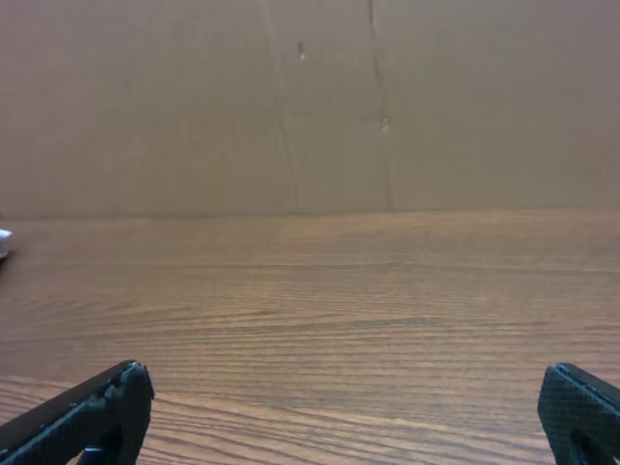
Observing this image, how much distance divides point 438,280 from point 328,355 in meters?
0.155

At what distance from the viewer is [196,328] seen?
1.468 feet

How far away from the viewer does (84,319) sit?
50.3 cm

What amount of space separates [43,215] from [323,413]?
2.630ft

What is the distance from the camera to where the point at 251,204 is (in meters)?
0.710

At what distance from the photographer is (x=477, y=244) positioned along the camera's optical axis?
1.651ft

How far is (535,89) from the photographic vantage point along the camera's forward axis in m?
0.496

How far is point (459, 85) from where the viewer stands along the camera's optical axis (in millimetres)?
523

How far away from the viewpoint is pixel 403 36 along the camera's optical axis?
1.694 ft

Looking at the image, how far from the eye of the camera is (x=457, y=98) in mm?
530

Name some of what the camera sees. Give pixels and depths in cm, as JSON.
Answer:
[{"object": "brown cardboard wall", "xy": [349, 103], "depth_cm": 57.9}]

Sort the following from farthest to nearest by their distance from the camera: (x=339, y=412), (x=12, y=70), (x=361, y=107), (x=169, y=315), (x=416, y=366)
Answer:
(x=12, y=70) → (x=361, y=107) → (x=169, y=315) → (x=416, y=366) → (x=339, y=412)

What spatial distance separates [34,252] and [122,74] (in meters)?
0.324

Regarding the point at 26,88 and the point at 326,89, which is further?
the point at 26,88

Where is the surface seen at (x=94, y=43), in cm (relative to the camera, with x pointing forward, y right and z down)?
(65.5, -32.3, -28.6)

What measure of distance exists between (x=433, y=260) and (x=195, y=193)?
0.430 meters

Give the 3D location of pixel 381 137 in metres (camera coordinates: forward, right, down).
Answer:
(0.586, 0.102, -0.134)
